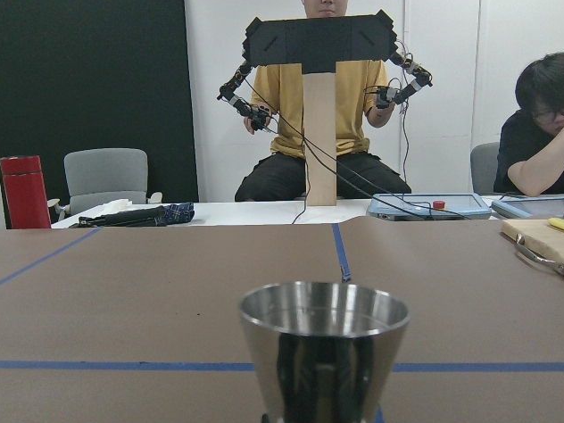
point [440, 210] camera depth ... 102.9 cm
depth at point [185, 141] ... 238.7 cm
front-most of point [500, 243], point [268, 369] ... point [268, 369]
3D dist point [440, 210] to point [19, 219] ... 91.3 cm
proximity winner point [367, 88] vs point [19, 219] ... point [19, 219]
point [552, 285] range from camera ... 41.9 cm
